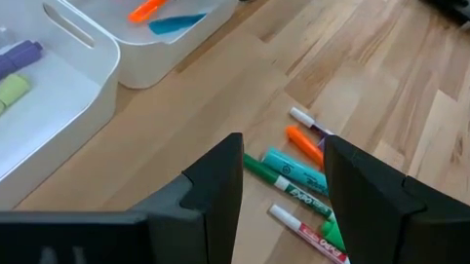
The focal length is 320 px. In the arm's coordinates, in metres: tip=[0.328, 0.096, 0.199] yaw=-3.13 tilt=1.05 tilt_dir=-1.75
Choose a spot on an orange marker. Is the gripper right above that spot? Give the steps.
Orange marker: pixel (152, 5)
Where the gripper would land: (200, 261)
Error right in the picture ≈ -0.090 m
Error up in the picture ≈ 0.246 m
Picture right, in the arm's axes = (cos(yaw), sin(yaw)) = (cos(-3.13), sin(-3.13)) = (-1.000, -0.012)
Picture up, in the arm's axes = (-sin(yaw), cos(yaw)) = (0.012, -1.000)
Move = error right × picture right + error up × picture up = -0.090 × (-1.000, -0.012) + 0.246 × (0.012, -1.000) = (0.093, -0.245) m
Target = tip + move = (0.328, 0.096) + (0.093, -0.245) = (0.421, -0.149) m
Distance to move = √(0.093² + (-0.245)²) = 0.262 m
Lined up (within 0.02 m)? 0.262 ≥ 0.02, so no
